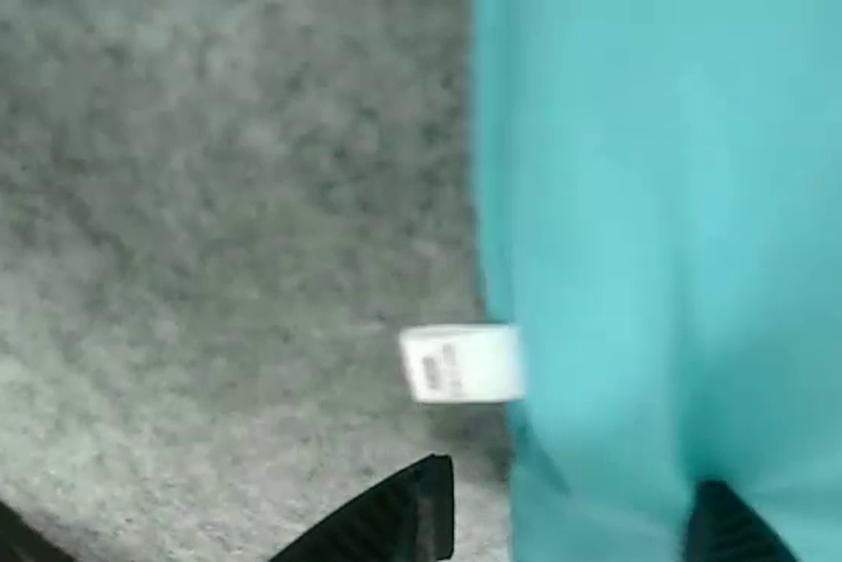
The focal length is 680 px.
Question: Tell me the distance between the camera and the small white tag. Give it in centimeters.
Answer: By my estimate, the small white tag is 9.9 cm from the camera.

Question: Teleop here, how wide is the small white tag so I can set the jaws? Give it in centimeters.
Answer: The breadth of the small white tag is about 1.7 cm.

